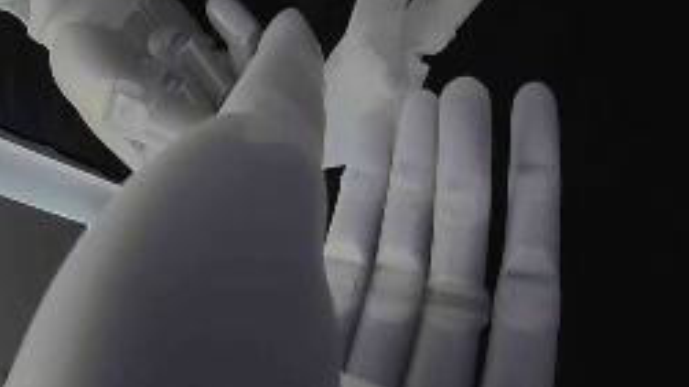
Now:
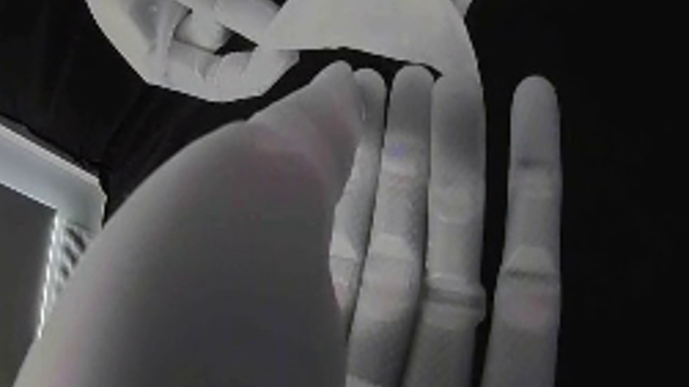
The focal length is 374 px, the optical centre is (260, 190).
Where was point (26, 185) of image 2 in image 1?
[56, 204]
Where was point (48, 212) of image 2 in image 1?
[80, 229]
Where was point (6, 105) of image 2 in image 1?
[31, 129]
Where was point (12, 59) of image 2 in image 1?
[32, 85]
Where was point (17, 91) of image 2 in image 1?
[40, 115]
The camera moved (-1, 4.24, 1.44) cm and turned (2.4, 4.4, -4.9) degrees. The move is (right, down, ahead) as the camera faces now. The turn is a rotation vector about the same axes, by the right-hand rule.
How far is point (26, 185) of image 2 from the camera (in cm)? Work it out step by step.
Same point in image 1: (56, 204)
Lens distortion: too large to triangulate
Depth by eye ≈ 126.0 cm
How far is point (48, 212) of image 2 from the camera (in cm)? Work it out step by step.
Same point in image 1: (80, 229)
Lens distortion: too large to triangulate
Depth by eye ≈ 129.6 cm
